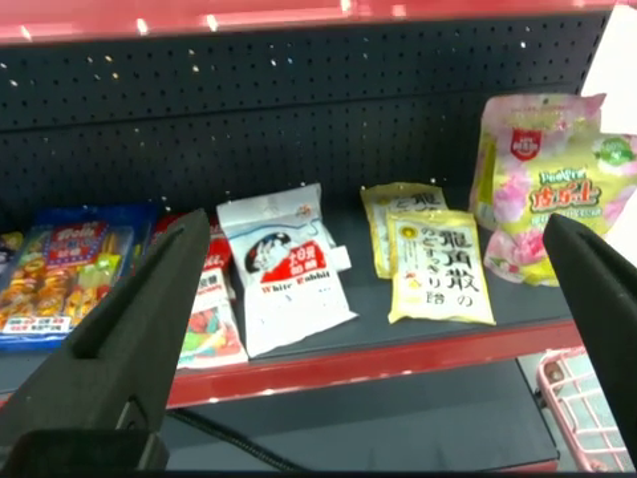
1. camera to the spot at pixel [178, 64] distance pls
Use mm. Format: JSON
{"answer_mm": 553}
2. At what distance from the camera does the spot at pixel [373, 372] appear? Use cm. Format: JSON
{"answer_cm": 52.9}
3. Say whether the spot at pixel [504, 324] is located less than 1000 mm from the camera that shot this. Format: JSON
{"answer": true}
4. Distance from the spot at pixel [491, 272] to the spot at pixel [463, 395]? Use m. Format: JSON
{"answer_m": 0.388}
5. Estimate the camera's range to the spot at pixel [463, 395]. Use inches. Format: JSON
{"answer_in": 33.8}
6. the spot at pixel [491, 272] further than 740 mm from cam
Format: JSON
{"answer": false}
